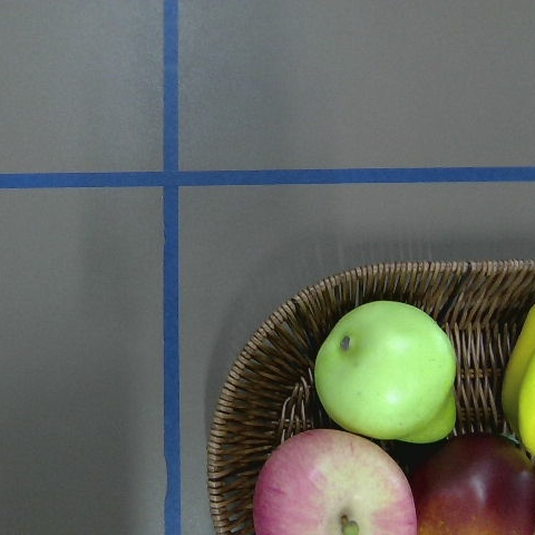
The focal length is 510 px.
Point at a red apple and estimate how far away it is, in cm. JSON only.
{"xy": [329, 482], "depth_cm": 25.6}
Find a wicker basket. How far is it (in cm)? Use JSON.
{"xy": [479, 301], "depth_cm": 31.2}
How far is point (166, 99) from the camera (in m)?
0.352
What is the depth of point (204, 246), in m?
0.340
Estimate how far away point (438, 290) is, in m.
0.307
